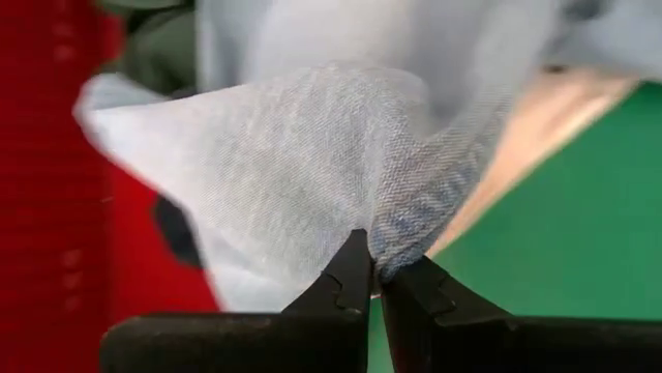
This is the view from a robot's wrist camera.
I want the one farther from the camera, the point at x=641, y=87 or the point at x=29, y=172.
A. the point at x=29, y=172
B. the point at x=641, y=87
A
What's the distance to the point at x=507, y=292 from the camera position?
A. 34.5 cm
B. 16.2 cm
C. 7.6 cm
A
Work out whether the point at x=35, y=261 or the point at x=521, y=240 is the more distant one.
A. the point at x=35, y=261
B. the point at x=521, y=240
A
Along the viewing direction, how far away is the point at x=478, y=274?
A. 21.5 cm
B. 35.6 cm
C. 13.0 cm
B
Give an estimate of the distance between the point at x=521, y=240 and the point at x=641, y=87.
A. 17.5 cm
B. 8.2 cm
A
How far is the point at x=564, y=284 from me, looking through this camera?
A. 32.7 cm
B. 17.4 cm
C. 4.9 cm
D. 9.3 cm
A
